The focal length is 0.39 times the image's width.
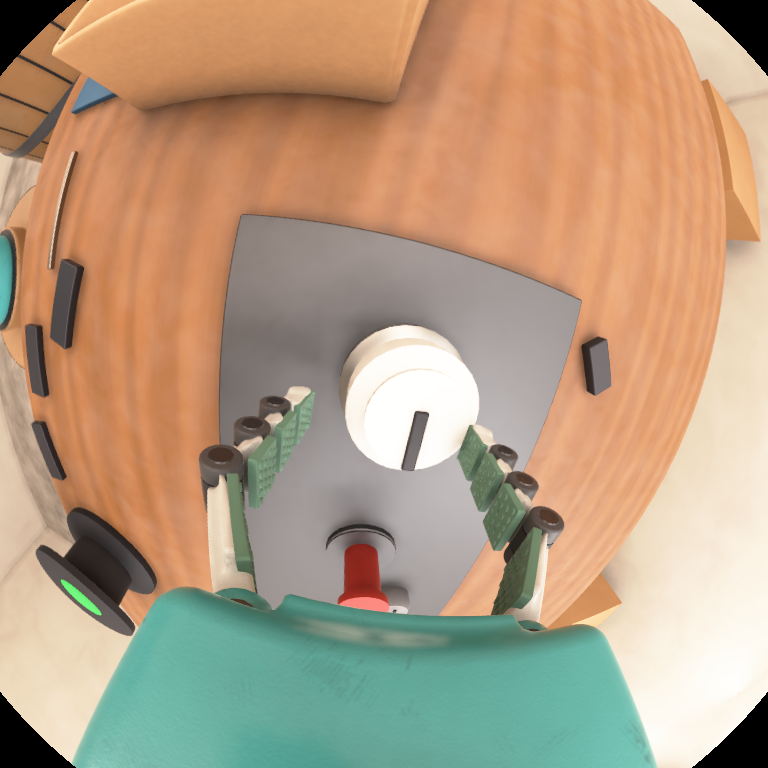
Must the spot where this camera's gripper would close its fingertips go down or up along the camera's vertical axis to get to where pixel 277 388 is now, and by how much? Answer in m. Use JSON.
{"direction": "up", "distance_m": 0.023}

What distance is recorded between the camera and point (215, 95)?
128 millimetres

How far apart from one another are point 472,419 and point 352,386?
0.231ft

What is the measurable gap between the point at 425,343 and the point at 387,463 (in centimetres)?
7.2

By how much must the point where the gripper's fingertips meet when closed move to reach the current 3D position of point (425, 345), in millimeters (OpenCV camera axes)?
(19, -47, 5)

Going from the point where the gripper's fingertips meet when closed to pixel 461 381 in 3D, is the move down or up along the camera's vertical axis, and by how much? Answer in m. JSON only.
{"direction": "up", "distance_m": 0.028}

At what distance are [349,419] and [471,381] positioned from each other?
70 mm

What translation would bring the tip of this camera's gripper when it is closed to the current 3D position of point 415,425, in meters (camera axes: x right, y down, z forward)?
(0.014, -0.006, 0.001)

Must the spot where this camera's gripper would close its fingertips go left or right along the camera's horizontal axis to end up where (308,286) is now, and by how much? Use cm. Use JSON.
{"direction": "left", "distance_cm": 5.2}

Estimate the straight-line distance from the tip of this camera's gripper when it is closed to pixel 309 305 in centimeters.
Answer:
10.2

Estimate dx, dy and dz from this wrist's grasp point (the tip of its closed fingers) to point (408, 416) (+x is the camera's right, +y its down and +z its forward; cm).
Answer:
(1.0, -1.0, 0.3)

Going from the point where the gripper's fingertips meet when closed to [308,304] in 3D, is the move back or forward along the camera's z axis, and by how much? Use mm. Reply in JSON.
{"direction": "forward", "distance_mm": 40}

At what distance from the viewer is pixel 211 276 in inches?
7.25

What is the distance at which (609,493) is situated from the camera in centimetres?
29.6

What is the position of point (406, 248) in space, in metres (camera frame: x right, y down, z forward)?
(0.015, -0.089, 0.181)

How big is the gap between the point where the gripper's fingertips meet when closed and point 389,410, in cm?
1.3

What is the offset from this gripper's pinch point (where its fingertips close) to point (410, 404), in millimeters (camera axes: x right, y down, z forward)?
(11, -16, 1)

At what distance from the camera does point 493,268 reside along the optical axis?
189mm

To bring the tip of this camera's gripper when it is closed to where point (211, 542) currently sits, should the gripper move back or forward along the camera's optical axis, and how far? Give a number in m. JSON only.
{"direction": "back", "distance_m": 0.089}

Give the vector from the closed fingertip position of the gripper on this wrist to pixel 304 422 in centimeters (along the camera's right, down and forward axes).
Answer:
(-4.3, -0.7, -0.2)
